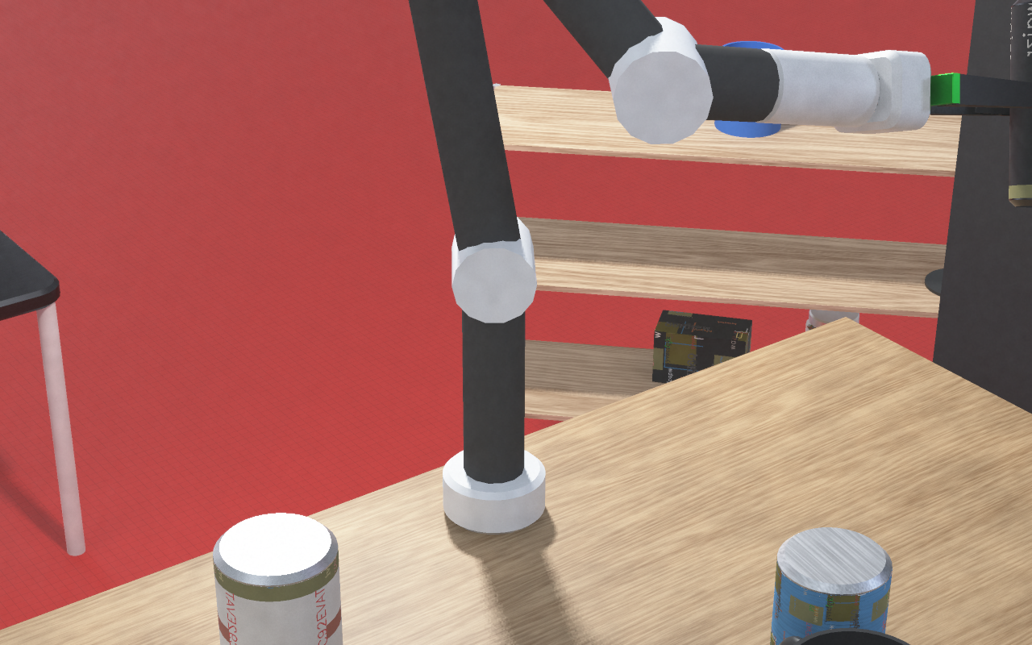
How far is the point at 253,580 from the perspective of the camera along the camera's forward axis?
1.09 meters

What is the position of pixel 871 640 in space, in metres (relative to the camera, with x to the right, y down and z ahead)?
(0.196, 0.176, 1.041)

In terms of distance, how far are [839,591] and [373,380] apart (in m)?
2.39

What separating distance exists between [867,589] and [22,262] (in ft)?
6.44

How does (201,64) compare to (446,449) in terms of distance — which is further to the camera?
(201,64)

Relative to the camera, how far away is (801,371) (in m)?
1.54

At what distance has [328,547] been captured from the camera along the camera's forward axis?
1115mm

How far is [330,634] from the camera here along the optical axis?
1128 millimetres

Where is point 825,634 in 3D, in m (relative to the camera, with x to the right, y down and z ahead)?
(0.170, 0.172, 1.039)

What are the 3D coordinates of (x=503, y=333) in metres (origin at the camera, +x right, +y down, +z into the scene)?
(-0.008, 0.007, 1.265)

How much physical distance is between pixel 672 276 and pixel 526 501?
1.17 m

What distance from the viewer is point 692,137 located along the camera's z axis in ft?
7.79

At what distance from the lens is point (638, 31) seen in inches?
41.71

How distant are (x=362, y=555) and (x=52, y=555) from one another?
5.687ft

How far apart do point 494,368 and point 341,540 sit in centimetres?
16.7

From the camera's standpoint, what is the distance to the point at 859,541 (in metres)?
1.10

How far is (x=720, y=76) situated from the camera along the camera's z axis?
3.513ft

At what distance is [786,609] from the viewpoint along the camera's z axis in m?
1.09

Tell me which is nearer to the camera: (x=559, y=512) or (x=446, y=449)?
(x=559, y=512)

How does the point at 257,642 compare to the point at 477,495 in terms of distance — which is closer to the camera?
the point at 257,642

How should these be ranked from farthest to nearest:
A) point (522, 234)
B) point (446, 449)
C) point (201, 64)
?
1. point (201, 64)
2. point (446, 449)
3. point (522, 234)

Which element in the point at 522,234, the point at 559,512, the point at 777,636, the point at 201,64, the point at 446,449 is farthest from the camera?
the point at 201,64

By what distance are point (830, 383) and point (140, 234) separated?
2669 millimetres
